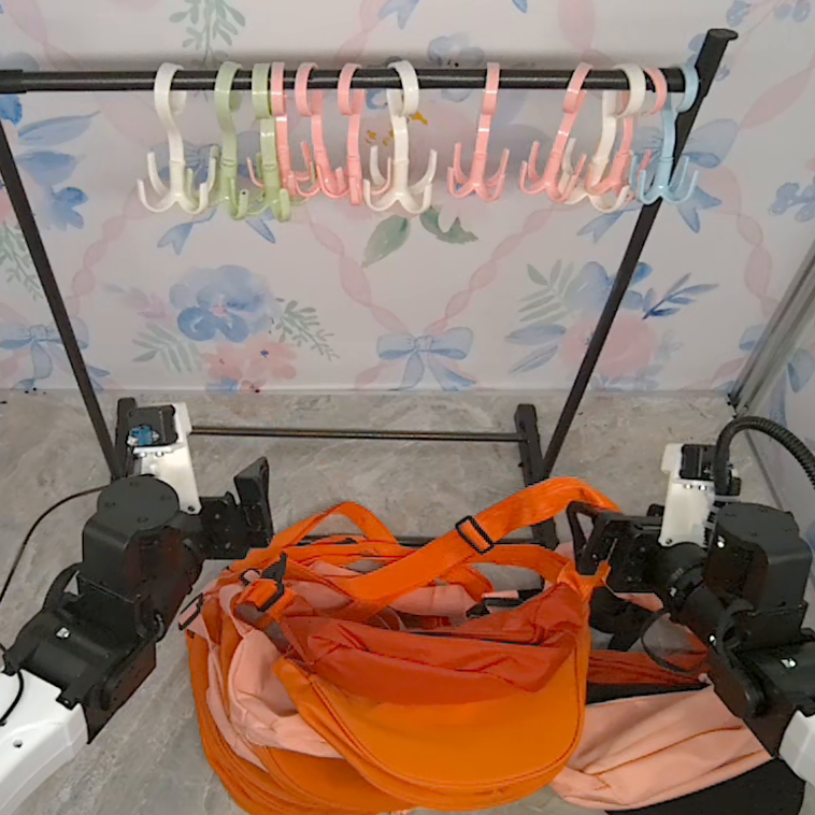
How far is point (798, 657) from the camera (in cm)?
58.5
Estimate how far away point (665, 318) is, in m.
1.163
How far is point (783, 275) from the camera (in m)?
1.114
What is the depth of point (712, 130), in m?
0.951
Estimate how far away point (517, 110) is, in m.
0.937
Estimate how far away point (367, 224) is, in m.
1.054
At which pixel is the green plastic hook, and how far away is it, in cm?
(229, 81), 66.5 cm
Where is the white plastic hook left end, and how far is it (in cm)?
(186, 188), 73.5 cm
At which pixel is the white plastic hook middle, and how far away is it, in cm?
(402, 85), 66.6 cm
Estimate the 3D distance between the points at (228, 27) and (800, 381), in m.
0.908
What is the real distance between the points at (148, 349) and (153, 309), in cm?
7.7
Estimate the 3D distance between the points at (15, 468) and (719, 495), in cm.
90.8
